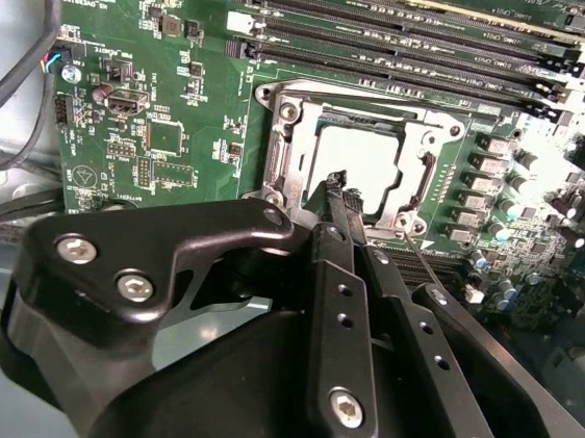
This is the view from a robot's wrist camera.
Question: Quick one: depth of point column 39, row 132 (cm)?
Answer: It's 21.5 centimetres away.

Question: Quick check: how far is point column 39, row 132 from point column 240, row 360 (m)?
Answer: Estimated: 0.200 metres.

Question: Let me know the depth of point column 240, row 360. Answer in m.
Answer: 0.073 metres, roughly.

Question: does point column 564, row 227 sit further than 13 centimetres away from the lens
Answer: yep

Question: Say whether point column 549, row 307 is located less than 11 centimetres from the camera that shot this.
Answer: nope

